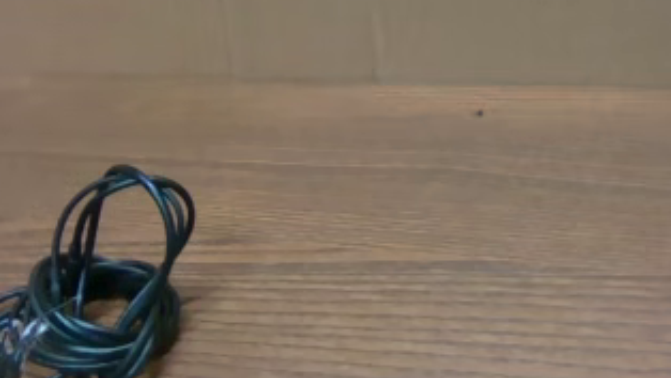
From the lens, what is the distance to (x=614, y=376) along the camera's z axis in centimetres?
32.7

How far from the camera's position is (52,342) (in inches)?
14.06

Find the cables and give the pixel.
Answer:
[116,287]

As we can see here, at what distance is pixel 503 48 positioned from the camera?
599 millimetres

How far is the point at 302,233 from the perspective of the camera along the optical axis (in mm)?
453

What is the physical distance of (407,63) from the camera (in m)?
0.633

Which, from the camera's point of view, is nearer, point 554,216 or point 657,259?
point 657,259

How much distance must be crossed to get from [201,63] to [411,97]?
222 mm

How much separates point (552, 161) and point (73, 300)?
1.069 ft

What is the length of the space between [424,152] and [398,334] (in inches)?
7.50

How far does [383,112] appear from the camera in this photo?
0.594 metres

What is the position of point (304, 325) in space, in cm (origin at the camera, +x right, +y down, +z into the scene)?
(-1.6, 7.1, 38.0)

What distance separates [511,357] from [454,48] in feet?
1.116

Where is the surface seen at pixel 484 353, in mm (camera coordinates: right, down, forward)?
(74, 80, 349)

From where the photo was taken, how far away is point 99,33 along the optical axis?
711 millimetres

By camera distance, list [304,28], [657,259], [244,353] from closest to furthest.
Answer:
[244,353] < [657,259] < [304,28]

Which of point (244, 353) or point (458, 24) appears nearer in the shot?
point (244, 353)

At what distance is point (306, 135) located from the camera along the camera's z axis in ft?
1.866
